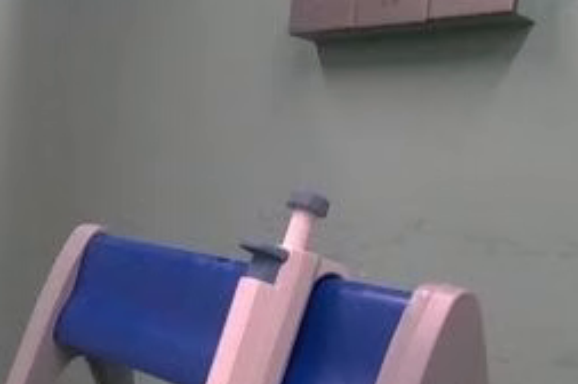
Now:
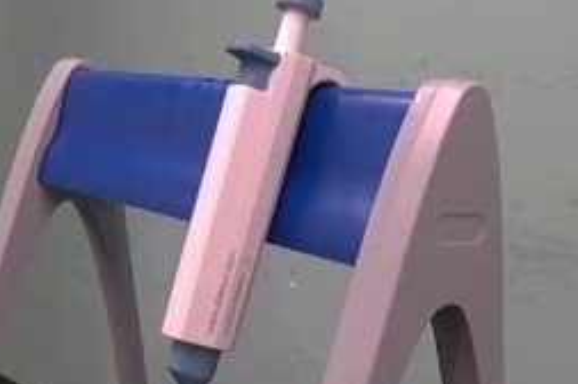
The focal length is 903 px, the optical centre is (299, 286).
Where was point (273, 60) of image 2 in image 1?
[282, 257]
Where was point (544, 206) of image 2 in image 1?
[533, 365]
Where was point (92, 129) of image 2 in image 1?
[109, 294]
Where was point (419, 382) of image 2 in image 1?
out of view
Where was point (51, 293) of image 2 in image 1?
out of view
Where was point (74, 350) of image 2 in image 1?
out of view
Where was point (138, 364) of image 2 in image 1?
out of view
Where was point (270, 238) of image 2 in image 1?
out of view
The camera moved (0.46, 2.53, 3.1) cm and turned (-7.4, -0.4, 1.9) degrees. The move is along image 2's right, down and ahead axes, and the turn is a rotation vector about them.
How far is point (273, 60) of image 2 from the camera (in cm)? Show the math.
Same point in image 1: (282, 257)
Lens distortion: small
With the camera's turn undone = (282, 257) rotated by (7.4, 0.4, -1.9) degrees = (285, 140)
Shift in y = 140 − 60 = 80 px
Pixels from centre = 140 − 286 = -146 px
Depth = (focal length × move down − pixels from centre × move ahead) / shift = (903 × 2.53 − (-146) × 3.1) / 80 = (2284.59 − (-452.6)) / 80 = 2737.19 / 80 = 34.2 cm
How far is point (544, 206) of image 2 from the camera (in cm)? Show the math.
Same point in image 1: (533, 365)
Lens distortion: small
With the camera's turn undone = (533, 365) rotated by (7.4, 0.4, -1.9) degrees = (540, 240)
Shift in y = 240 − 206 = 34 px
Pixels from centre = 240 − 286 = -46 px
Depth = (focal length × move down − pixels from centre × move ahead) / shift = (903 × 2.53 − (-46) × 3.1) / 34 = (2284.59 − (-142.6)) / 34 = 2427.19 / 34 = 71.4 cm
